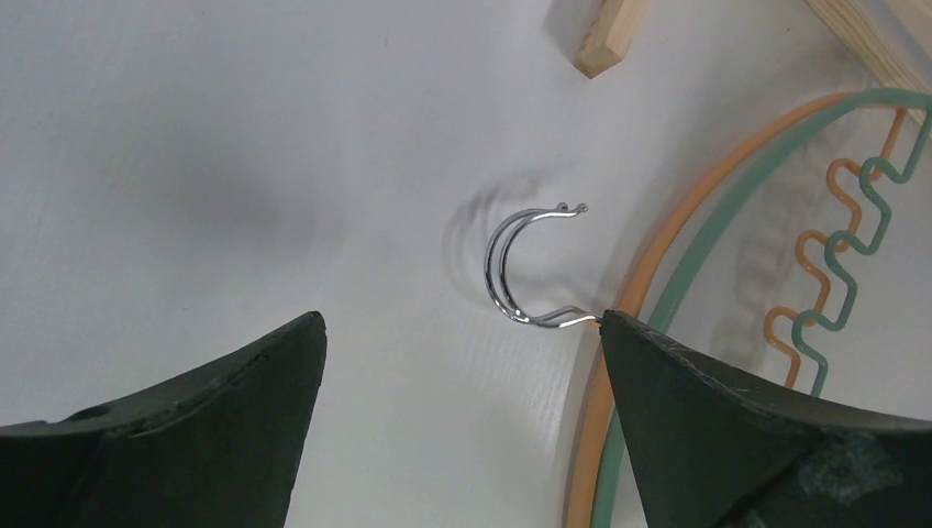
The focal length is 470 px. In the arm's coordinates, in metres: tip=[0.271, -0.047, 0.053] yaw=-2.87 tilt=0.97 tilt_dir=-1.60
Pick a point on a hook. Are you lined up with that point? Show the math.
Hook: pixel (554, 319)
Going straight down, the gripper lands at: (417, 312)
Offset right in the image ≈ 0.066 m
Offset up in the image ≈ -0.005 m
Image right, in the arm's axes = (cos(yaw), sin(yaw)) = (cos(-2.87), sin(-2.87)) = (-0.963, -0.268)
Image up, in the arm's axes = (-sin(yaw), cos(yaw)) = (0.268, -0.963)
Move = offset right · image right + offset up · image up = 0.066 · (-0.963, -0.268) + (-0.005) · (0.268, -0.963) = (-0.065, -0.013) m
Target = tip + move = (0.271, -0.047) + (-0.065, -0.013) = (0.206, -0.060) m
Distance to move = √((-0.065)² + (-0.013)²) = 0.066 m
Lined up (within 0.02 m)? 0.066 ≥ 0.02, so no
